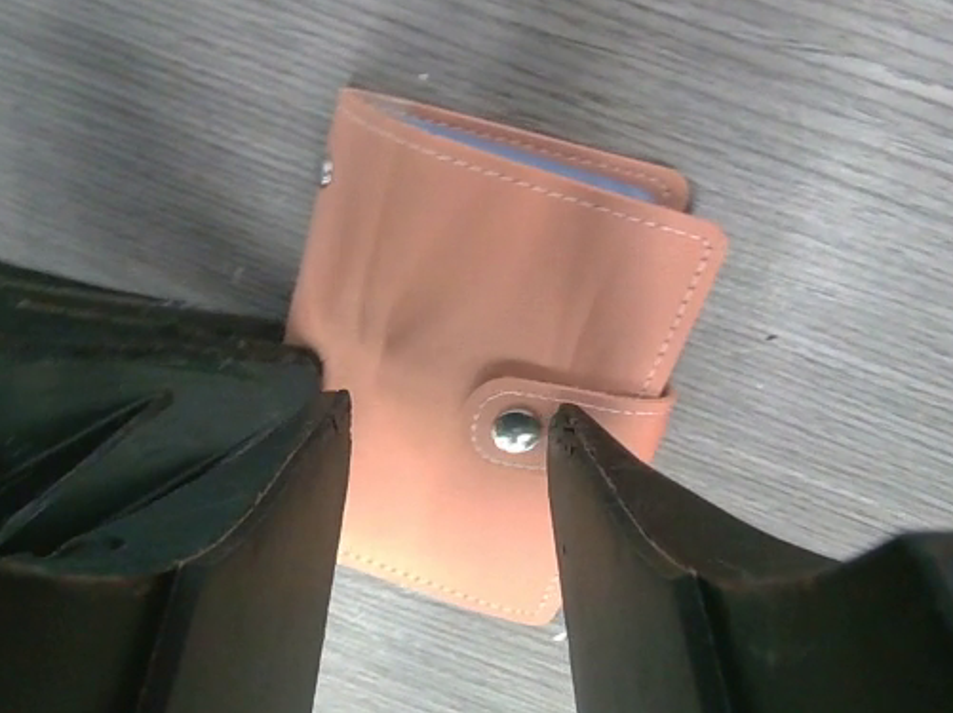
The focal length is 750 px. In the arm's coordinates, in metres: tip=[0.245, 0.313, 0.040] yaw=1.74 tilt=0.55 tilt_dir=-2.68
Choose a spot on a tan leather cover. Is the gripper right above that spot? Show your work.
Tan leather cover: pixel (480, 282)
Where the gripper would land: (451, 404)
Error right in the image ≈ 0.006 m
Error up in the image ≈ 0.027 m
Image right, in the arm's axes = (cos(yaw), sin(yaw)) = (cos(1.74), sin(1.74)) = (-0.168, 0.986)
Image up, in the arm's axes = (-sin(yaw), cos(yaw)) = (-0.986, -0.168)
Move = error right × image right + error up × image up = 0.006 × (-0.168, 0.986) + 0.027 × (-0.986, -0.168) = (-0.028, 0.001) m
Target = tip + move = (0.245, 0.313) + (-0.028, 0.001) = (0.217, 0.314) m
Length of the move = √((-0.028)² + 0.001²) = 0.028 m
Lined up (within 0.02 m)? 0.028 ≥ 0.02, so no
